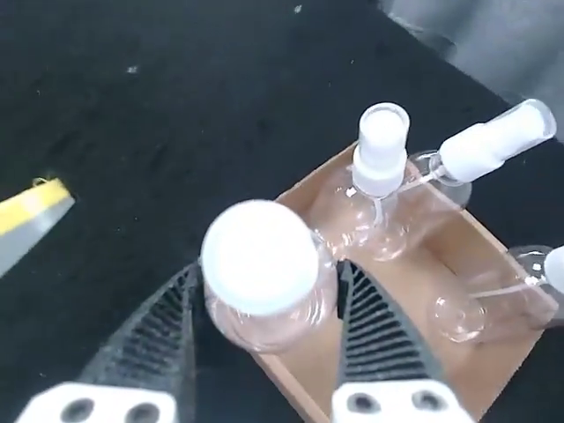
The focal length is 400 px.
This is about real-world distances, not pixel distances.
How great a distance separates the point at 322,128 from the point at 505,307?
0.174 metres

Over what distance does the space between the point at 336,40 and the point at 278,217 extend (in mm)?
279

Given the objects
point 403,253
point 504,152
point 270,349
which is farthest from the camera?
point 403,253

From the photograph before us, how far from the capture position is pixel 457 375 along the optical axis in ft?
0.775

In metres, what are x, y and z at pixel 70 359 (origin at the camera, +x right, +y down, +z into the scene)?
(-0.122, 0.090, 0.236)

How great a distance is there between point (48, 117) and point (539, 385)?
38.2 centimetres

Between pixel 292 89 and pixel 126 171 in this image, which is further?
pixel 292 89

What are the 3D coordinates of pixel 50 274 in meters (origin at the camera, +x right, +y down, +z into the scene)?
(-0.143, 0.042, 0.253)

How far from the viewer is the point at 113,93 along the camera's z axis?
1.006 feet

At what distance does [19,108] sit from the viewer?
295 millimetres

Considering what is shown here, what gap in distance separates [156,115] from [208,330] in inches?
6.40

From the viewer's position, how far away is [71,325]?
0.243m

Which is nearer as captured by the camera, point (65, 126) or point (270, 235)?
point (270, 235)

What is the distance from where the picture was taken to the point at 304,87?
0.325 metres

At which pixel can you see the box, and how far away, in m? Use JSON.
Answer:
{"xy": [415, 291], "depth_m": 0.269}

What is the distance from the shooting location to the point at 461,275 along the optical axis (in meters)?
0.275

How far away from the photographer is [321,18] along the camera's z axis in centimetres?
35.4

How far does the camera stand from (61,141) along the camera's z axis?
11.34 inches
